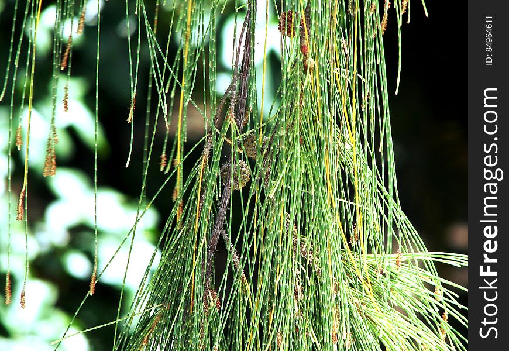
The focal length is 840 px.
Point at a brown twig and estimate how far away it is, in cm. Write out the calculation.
Position in the image: (238, 125)
Edge pixels: (206, 291), (250, 8)
Apparent size = sqrt((250 - 206)^2 + (291 - 8)^2) = 286 px
Physical size: about 18.2 cm
Distance = focal length * physical size / apparent size = 840 * 18.2 / 286 = 53.5 cm
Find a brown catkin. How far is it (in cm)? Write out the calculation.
Position in the image: (50, 159)
Edge pixels: (49, 175), (51, 137)
Apparent size = sqrt((51 - 49)^2 + (175 - 137)^2) = 38 px
Physical size: about 2.1 cm
Distance = focal length * physical size / apparent size = 840 * 2.1 / 38 = 46.4 cm
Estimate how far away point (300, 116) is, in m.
0.485
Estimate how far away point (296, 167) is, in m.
0.483
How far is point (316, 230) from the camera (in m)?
0.504
